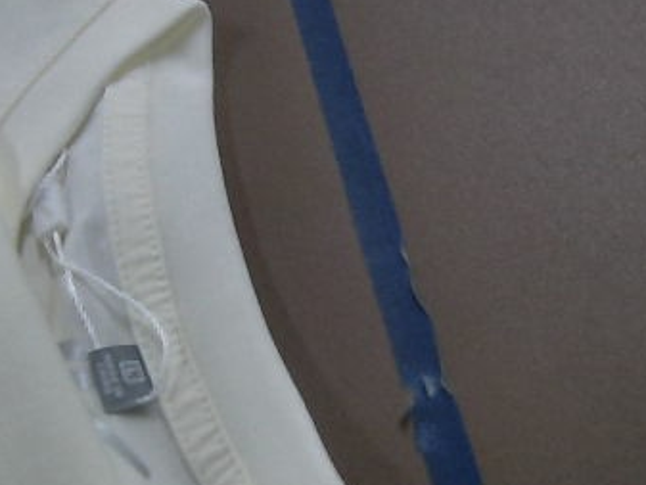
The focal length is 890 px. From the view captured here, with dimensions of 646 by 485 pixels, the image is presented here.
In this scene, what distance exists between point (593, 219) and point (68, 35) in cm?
14.6

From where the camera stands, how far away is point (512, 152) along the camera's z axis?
0.206 meters

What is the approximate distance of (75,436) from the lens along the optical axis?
0.608 feet

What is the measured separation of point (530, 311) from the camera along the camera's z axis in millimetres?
188

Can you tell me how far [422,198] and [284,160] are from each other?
0.035 m

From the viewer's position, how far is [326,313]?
196 millimetres

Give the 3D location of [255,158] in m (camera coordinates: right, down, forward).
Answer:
(-0.016, -0.020, 0.217)

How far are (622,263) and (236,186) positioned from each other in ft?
0.298

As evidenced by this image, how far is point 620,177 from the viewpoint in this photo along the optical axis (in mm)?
198

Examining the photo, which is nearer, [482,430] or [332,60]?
[482,430]

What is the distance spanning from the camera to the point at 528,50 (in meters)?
0.217

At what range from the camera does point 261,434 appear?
0.606ft

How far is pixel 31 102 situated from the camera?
23.6cm

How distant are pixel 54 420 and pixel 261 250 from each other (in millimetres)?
58

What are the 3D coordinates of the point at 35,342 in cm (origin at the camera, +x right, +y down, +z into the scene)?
(-6.3, 2.2, 19.6)

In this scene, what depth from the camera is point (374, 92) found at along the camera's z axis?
8.67 inches

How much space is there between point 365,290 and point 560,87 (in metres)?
0.069

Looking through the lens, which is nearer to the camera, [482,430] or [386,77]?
[482,430]

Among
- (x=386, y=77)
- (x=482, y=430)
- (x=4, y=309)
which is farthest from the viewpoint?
(x=386, y=77)

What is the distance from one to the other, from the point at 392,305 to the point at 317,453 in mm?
36

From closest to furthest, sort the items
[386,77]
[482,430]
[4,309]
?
[482,430] → [4,309] → [386,77]

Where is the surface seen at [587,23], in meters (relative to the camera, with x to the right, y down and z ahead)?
(0.065, -0.053, 0.218)
